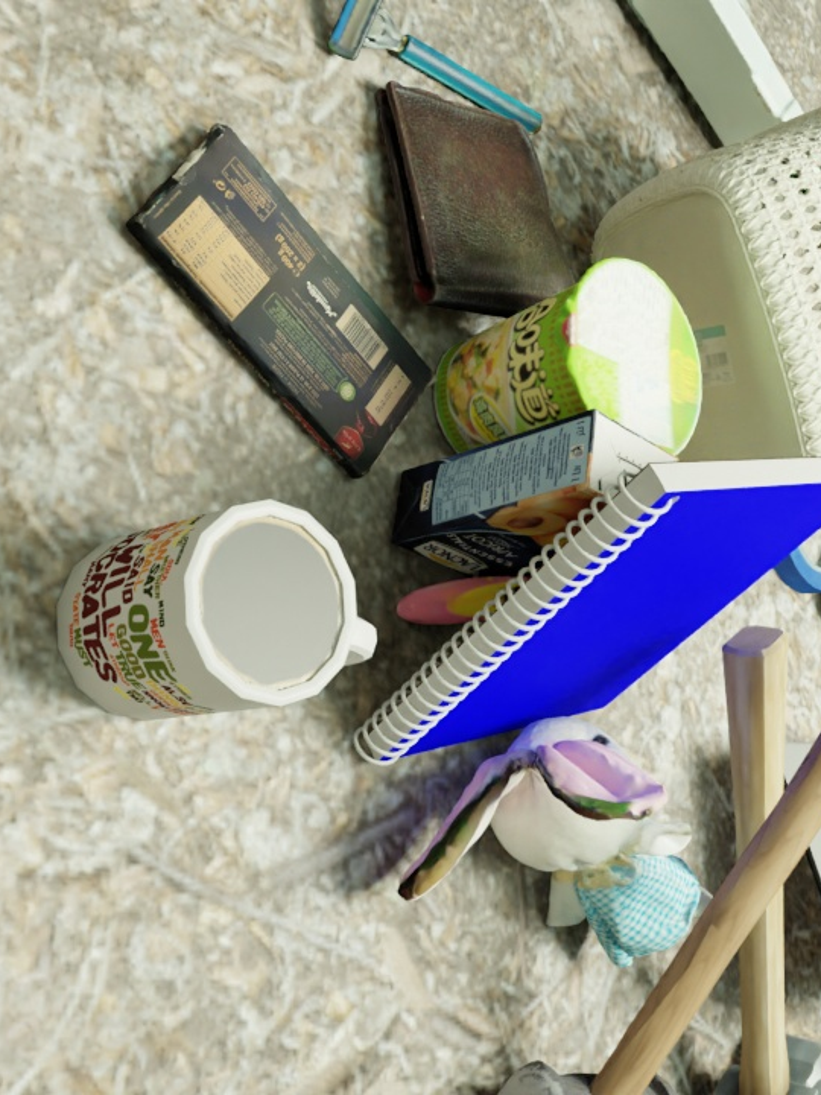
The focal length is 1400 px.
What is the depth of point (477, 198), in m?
0.702
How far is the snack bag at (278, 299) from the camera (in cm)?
62.9
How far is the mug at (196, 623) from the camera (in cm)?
54.3
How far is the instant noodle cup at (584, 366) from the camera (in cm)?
69.1
